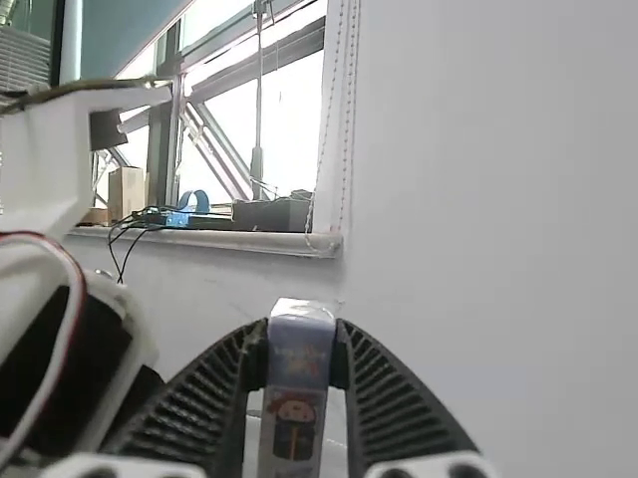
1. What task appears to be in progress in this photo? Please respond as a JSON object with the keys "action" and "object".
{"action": "holding", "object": "narrow item with a cartoon figure on its front"}
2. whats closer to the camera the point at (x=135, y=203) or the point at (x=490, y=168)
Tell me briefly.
The point at (x=490, y=168) sits closer.
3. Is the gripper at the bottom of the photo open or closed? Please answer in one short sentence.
The gripper is closed around an object.
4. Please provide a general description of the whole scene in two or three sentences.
The photo looks up at a white wall with bright windows on the left, where a windowsill holds several items, including a brown box and dark cables. Two black ridged gripper fingers in the foreground flank a narrow item with a cartoon figure on it. A white and black piece of equipment with a cable is partly visible at the left edge.
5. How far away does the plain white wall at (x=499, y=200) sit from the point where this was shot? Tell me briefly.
Somewhere near 473 mm.
